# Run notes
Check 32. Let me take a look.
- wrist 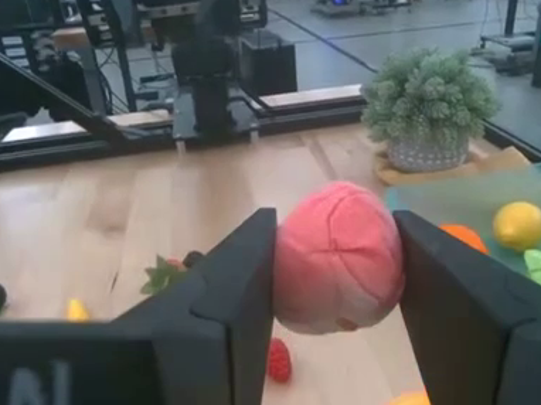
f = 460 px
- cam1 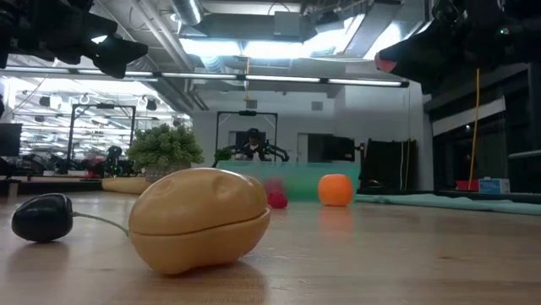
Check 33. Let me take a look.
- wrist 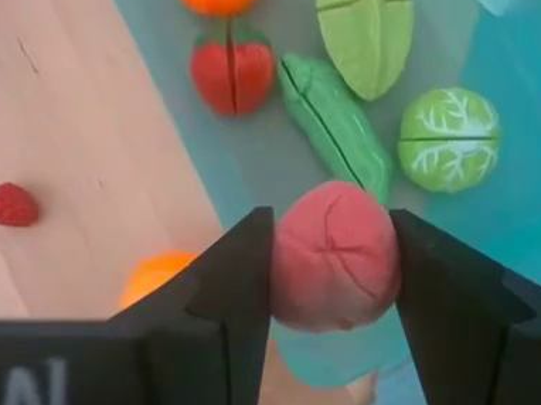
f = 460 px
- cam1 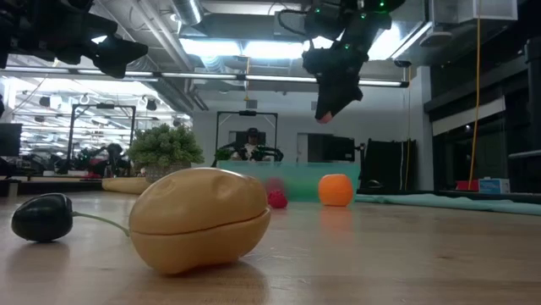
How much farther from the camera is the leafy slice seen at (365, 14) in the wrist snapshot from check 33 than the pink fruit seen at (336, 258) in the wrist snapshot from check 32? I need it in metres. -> 0.134
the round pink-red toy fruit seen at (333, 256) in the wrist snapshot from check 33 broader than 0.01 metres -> yes
